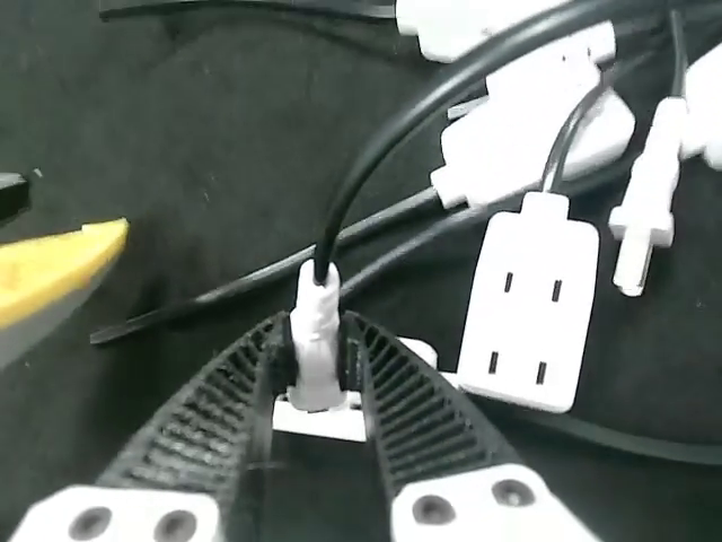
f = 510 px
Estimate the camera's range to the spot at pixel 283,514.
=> ~15.8 centimetres
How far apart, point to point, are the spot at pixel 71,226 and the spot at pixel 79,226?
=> ~0.4 centimetres
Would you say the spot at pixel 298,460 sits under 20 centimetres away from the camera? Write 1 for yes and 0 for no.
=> 1
